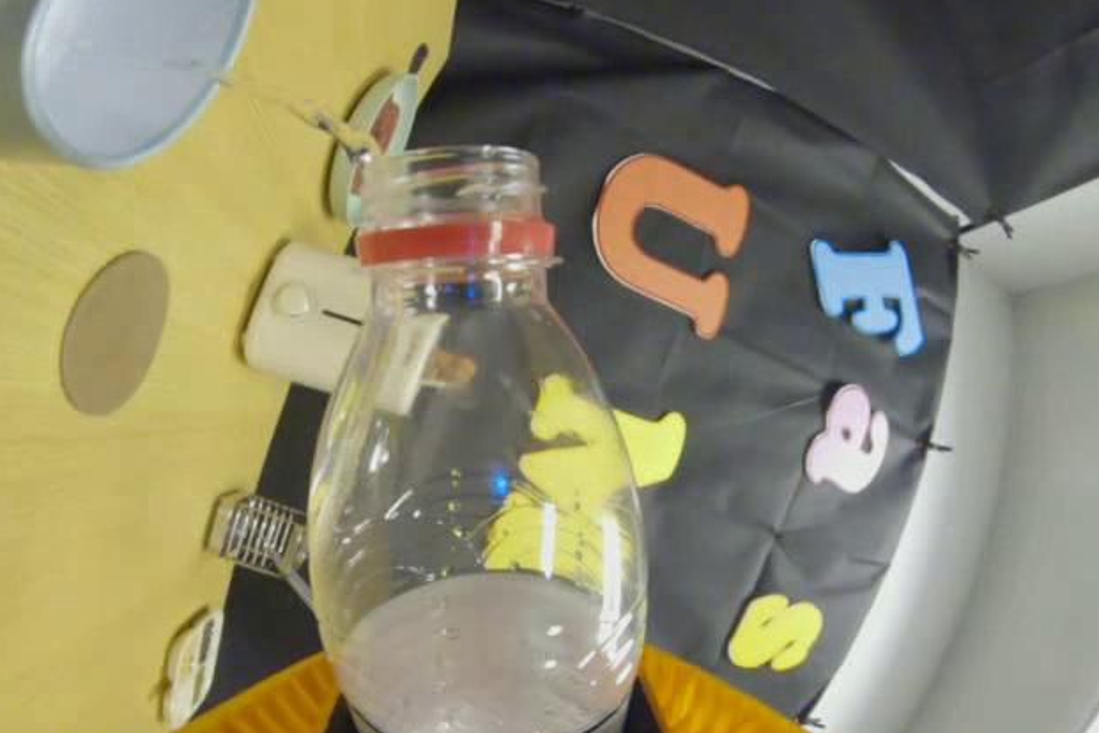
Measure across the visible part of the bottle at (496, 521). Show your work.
Actual size: about 5.6 cm
Opposite edges: (310, 521), (639, 521)
Size in the image = 639 - 310 = 329 px
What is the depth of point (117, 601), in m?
0.354
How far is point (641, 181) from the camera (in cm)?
92.3
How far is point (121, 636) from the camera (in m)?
0.366
